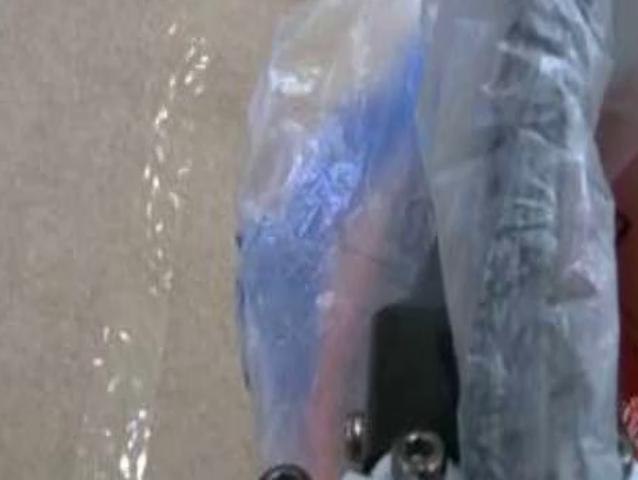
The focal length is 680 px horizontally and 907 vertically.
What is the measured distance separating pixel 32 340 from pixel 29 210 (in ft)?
0.243

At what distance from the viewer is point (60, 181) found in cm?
51.3

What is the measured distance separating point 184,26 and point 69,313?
203 millimetres

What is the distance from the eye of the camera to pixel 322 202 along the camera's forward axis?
0.500ft

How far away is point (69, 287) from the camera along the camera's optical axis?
1.589 feet

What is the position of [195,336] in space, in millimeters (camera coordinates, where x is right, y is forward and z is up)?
(-82, 480, -50)

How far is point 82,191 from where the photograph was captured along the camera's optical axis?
51.2cm

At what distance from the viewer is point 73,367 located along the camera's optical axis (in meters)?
0.464

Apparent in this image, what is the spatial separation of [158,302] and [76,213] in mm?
77

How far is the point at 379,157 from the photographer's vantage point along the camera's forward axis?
143mm

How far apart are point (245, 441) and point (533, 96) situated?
0.387 m

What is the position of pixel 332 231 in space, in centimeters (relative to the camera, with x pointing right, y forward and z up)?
(0.4, 15.0, 0.1)

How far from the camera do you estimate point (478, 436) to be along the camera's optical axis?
0.311 ft

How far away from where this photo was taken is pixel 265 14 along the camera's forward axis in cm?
59.6

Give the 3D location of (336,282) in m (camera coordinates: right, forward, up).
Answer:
(0.004, 0.148, -0.007)

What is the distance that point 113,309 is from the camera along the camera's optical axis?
1.580 feet
